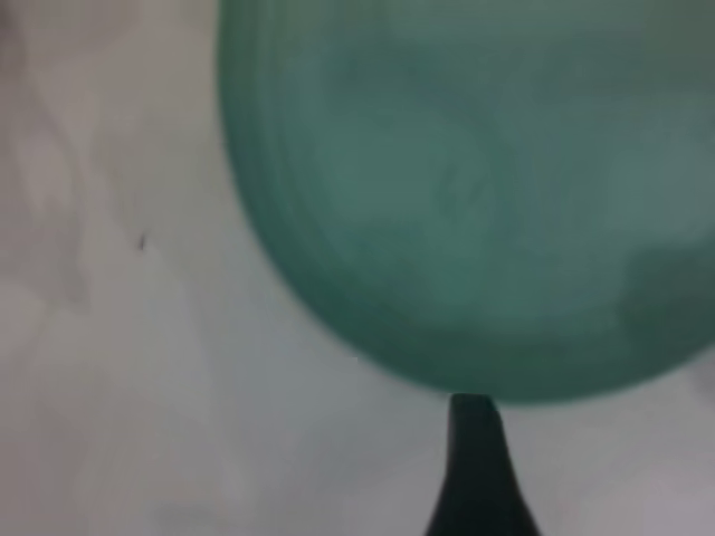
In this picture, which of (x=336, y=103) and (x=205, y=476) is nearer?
(x=336, y=103)

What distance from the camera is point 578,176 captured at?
207mm

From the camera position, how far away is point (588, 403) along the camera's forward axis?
22.3 centimetres

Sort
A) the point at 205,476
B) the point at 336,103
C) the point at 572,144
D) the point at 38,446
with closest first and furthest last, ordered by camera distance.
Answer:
the point at 572,144 → the point at 336,103 → the point at 205,476 → the point at 38,446

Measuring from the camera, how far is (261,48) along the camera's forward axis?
0.26 meters

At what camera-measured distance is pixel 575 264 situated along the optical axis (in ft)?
0.70

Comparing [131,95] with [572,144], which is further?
[131,95]

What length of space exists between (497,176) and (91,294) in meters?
0.23

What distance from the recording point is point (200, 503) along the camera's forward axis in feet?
1.11

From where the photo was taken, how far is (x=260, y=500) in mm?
316

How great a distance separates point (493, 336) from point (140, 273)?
180 mm

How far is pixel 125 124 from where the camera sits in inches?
12.36

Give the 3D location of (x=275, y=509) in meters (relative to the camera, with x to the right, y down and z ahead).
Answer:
(-0.035, 0.108, 0.312)

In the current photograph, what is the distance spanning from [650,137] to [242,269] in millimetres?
168

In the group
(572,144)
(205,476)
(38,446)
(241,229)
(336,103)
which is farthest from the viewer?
(38,446)

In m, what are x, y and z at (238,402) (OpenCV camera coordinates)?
(-0.051, 0.059, 0.311)

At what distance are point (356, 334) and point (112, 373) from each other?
16.5 centimetres

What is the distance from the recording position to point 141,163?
313mm

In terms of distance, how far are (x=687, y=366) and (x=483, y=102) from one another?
102 millimetres

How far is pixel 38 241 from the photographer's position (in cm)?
36.7

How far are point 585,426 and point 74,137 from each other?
26.6 cm

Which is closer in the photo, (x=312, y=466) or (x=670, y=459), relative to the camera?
(x=670, y=459)

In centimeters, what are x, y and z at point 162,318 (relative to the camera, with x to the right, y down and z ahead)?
(-9.1, 2.2, 32.7)
